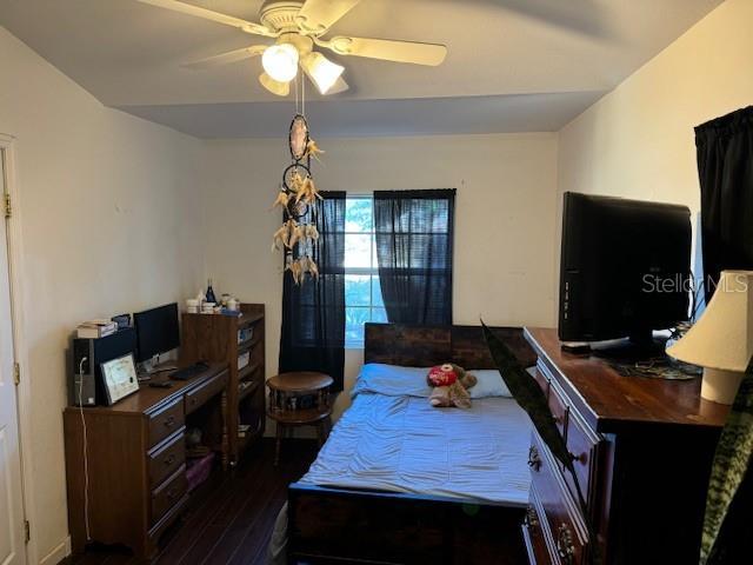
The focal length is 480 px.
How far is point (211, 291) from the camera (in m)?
3.764
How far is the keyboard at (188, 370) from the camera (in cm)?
310.7
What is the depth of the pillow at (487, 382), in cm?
341.0
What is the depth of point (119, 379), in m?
2.584
